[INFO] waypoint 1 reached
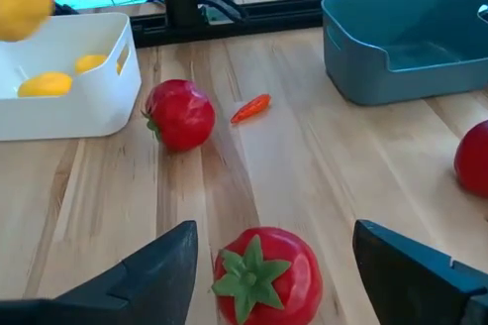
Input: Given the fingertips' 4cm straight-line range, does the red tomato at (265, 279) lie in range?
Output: Nope.
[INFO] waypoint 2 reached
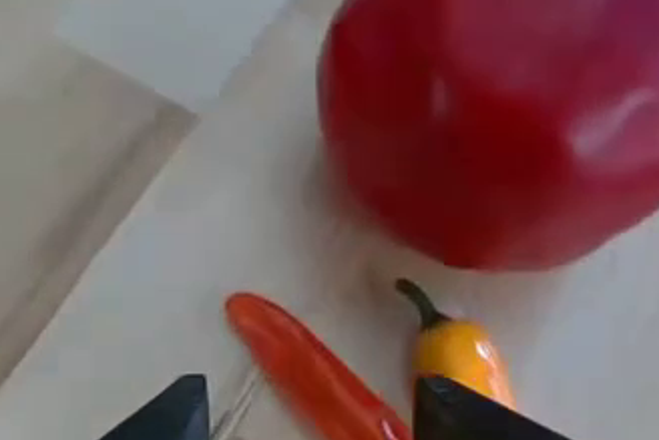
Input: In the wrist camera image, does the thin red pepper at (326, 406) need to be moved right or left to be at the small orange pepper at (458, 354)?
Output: Right.
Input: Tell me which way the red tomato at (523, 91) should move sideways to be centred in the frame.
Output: Left.
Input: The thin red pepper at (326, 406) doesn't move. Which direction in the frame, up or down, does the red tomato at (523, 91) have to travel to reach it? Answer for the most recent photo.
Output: Down.
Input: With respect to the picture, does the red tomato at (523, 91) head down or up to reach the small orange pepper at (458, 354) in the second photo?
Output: Down.
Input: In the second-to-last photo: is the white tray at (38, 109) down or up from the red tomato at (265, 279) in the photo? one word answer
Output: Up.
